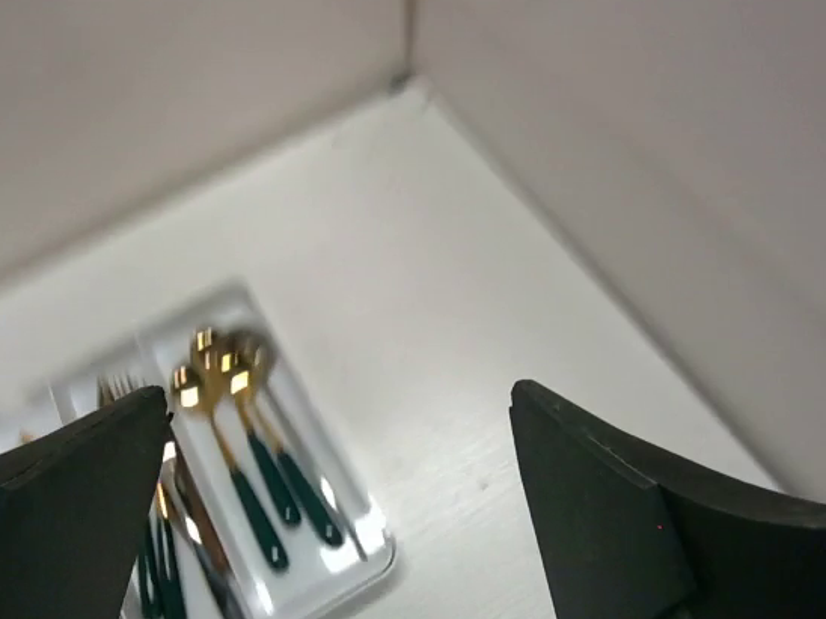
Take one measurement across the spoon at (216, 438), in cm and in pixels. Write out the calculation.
True span ≈ 18.3 cm
Endpoints: (183, 365), (278, 571)
Apparent span = √((278 - 183)² + (571 - 365)²) = 227 px
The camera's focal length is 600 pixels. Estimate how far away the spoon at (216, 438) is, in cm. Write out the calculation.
Depth = focal length · true span / apparent span = 600 · 18.3 / 227 = 48.4 cm
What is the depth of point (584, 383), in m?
0.462
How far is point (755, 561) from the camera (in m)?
0.056
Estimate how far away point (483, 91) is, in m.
0.537
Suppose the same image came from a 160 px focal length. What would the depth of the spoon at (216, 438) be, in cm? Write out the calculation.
Depth = focal length · true span / apparent span = 160 · 18.3 / 227 = 12.9 cm
